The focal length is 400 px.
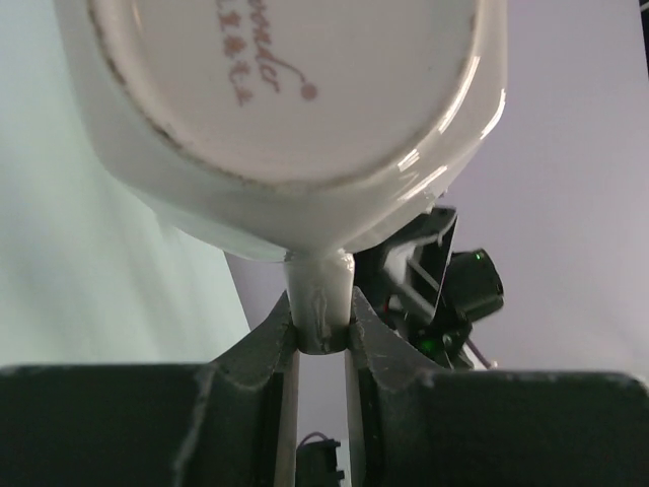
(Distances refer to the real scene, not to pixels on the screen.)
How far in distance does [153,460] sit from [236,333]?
2.517 feet

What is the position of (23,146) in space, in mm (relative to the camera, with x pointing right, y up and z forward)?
(-268, 88, 345)

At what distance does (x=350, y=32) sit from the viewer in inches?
2.89

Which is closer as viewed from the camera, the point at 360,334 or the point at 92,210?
the point at 360,334

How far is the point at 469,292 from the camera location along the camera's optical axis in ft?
1.31

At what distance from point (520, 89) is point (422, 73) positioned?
0.85m

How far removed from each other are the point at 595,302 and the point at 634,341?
13.6cm

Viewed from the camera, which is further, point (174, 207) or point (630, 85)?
point (630, 85)

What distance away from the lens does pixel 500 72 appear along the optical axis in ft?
0.27

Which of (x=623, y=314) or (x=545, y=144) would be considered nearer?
(x=545, y=144)

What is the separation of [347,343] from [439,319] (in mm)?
351

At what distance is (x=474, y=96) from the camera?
0.08 metres

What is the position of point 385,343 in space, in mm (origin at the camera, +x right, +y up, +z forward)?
(13, -22, 90)

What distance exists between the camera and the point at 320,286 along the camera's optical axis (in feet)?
0.32

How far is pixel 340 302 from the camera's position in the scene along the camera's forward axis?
103 mm

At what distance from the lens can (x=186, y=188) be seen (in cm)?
7.3

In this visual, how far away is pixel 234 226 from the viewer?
78 millimetres

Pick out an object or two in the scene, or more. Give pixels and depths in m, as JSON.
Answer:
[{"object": "white mug", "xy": [295, 100], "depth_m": 0.072}]
